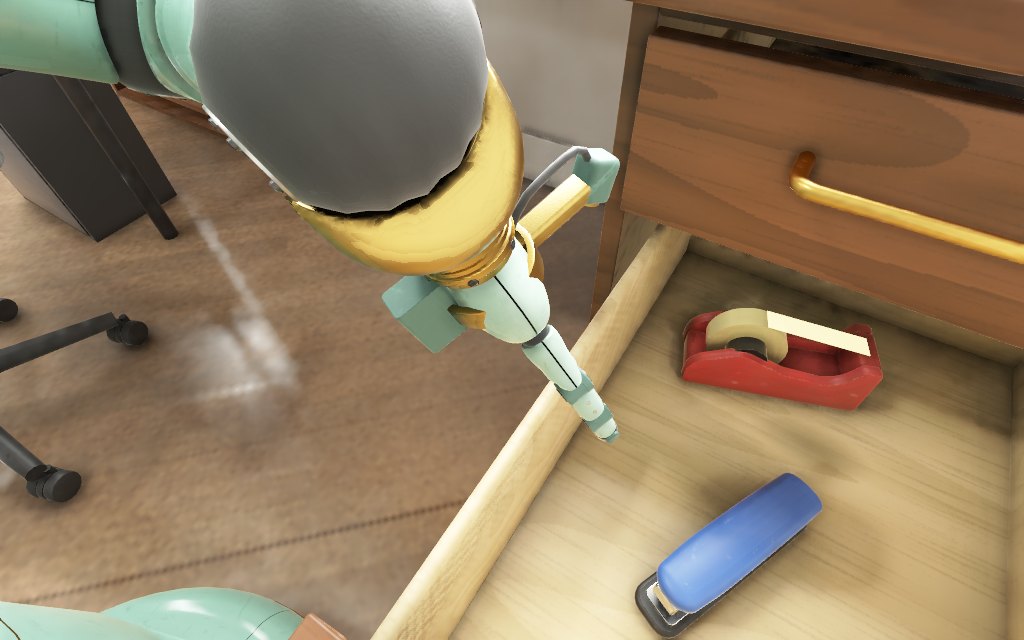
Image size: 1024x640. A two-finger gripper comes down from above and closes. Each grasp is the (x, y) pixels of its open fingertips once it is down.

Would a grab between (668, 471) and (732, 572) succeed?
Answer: No

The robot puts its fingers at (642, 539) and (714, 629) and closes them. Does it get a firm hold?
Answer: No

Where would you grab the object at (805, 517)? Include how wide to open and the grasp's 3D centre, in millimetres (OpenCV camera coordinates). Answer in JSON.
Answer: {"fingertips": [[703, 510], [768, 583]], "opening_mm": 58, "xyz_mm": [155, 157, 368]}

